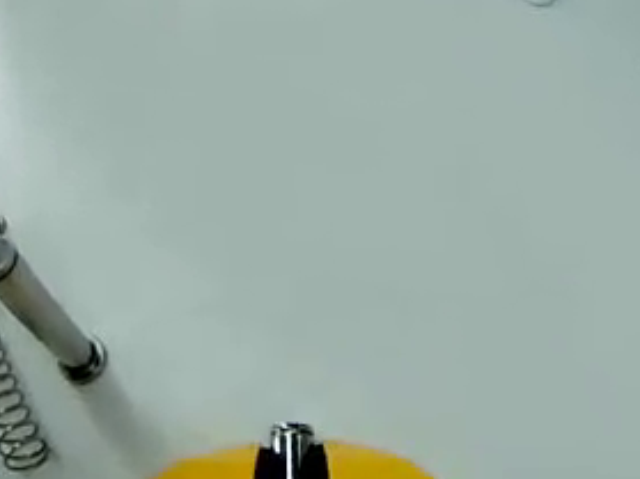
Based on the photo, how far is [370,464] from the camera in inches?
3.70

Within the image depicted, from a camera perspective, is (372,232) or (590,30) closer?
(372,232)

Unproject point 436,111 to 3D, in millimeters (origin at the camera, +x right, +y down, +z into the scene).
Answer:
(54, -59, 214)

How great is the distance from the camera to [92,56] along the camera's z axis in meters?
0.252

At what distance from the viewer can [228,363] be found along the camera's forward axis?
5.51 inches

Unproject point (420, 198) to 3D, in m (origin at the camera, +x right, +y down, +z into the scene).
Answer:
(0.038, -0.015, 0.181)

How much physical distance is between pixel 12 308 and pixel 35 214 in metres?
0.089

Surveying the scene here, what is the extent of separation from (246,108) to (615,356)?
0.601 ft

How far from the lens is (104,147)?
0.200 m

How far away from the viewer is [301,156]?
7.66 inches

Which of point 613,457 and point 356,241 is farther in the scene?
point 356,241

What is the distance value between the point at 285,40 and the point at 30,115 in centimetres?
14.7

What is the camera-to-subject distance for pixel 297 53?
24.4 centimetres

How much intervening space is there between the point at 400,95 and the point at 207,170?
98 mm

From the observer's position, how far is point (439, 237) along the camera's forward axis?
169mm

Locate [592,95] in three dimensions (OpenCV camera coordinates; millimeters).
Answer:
(152, -78, 229)

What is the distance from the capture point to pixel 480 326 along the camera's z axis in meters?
0.147

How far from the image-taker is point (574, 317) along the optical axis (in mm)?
148

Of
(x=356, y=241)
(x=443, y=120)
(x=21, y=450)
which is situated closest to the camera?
(x=21, y=450)

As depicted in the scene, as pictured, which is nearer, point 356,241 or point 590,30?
point 356,241

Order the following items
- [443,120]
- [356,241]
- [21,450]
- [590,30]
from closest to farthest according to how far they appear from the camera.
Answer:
[21,450] < [356,241] < [443,120] < [590,30]

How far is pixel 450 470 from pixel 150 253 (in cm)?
12.1

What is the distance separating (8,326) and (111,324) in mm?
42
